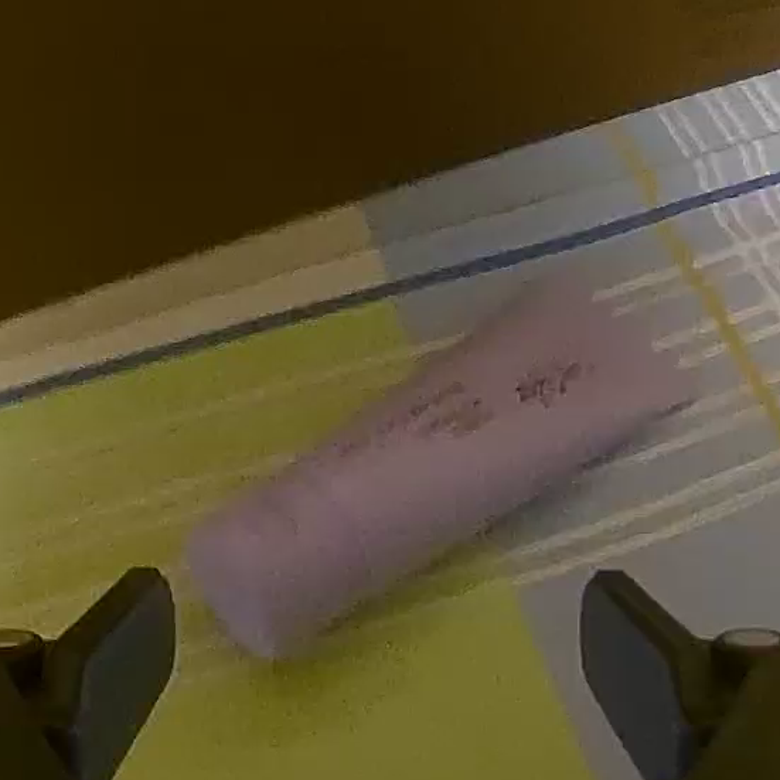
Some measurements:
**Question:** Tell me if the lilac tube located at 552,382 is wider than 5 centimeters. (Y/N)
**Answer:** N

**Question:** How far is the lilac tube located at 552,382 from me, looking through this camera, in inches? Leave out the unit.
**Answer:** 8

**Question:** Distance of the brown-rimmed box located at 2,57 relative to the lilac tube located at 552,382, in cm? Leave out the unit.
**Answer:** 12

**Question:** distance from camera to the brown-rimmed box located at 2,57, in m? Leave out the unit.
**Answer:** 0.18

